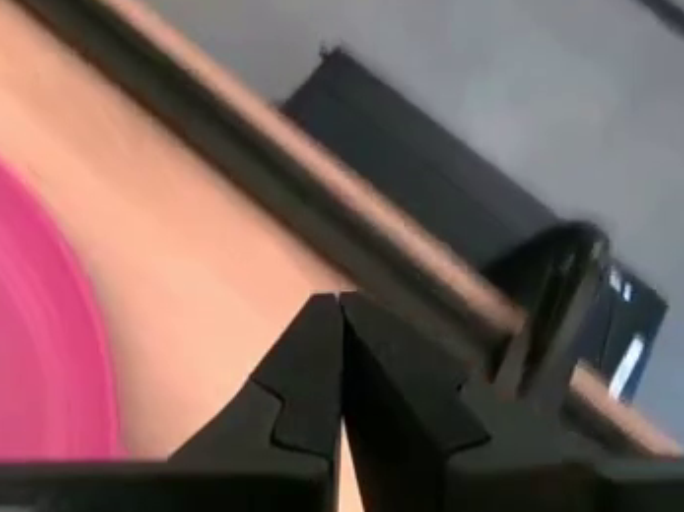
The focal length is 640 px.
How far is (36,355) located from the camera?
21.3 cm

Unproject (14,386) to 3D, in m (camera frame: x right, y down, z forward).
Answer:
(-0.111, 0.045, 0.210)

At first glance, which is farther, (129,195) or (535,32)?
(535,32)

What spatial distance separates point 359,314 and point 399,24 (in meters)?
1.101

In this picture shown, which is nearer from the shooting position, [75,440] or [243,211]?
[75,440]

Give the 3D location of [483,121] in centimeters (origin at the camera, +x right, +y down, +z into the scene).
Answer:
(23.8, -23.0, 110.3)

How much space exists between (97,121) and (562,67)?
1.094 meters

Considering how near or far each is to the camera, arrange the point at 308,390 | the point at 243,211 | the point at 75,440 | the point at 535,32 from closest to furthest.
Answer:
1. the point at 308,390
2. the point at 75,440
3. the point at 243,211
4. the point at 535,32

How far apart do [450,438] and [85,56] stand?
22.9cm

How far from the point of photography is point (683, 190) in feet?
3.835

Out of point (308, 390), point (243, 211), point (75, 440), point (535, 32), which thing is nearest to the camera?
point (308, 390)

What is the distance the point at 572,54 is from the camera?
1.185 meters

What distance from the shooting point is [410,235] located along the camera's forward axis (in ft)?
0.772

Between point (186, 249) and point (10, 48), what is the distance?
4.19 inches

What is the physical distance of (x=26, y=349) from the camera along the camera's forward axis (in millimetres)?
213

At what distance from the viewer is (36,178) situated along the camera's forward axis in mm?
226

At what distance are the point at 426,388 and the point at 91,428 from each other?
0.171 meters

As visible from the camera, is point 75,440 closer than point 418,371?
No

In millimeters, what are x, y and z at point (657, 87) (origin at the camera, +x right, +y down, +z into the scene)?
(575, -311, 1213)

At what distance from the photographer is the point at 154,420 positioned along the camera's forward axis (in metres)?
0.218

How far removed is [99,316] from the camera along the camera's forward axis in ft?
0.700

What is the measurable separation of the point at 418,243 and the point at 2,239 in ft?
0.488

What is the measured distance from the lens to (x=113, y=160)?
9.20 inches
